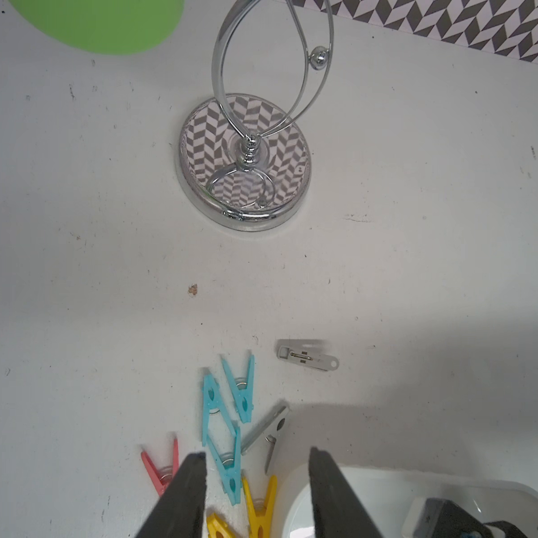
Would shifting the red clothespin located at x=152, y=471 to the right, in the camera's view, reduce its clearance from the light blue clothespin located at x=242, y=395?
yes
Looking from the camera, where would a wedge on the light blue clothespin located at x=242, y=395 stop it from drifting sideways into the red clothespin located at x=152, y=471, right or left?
left
